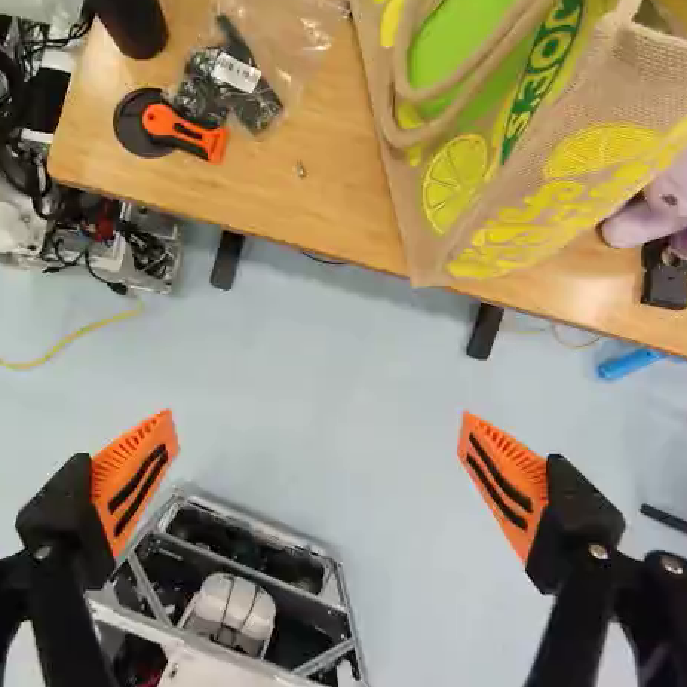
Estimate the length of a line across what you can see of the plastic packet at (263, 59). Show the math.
Actual span: about 14.1 cm
Edge pixels: (208, 30), (305, 81)
Span in pixels = sqrt((305 - 208)^2 + (81 - 30)^2) = 110 px
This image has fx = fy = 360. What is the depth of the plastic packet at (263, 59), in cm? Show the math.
Distance from the camera = focal length * actual span / span in pixels = 360 * 14.1 / 110 = 46.1 cm
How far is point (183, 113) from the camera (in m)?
0.443
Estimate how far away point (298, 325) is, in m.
1.158
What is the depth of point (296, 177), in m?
0.464
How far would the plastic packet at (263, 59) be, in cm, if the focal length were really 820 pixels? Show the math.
Distance from the camera = focal length * actual span / span in pixels = 820 * 14.1 / 110 = 105.1 cm
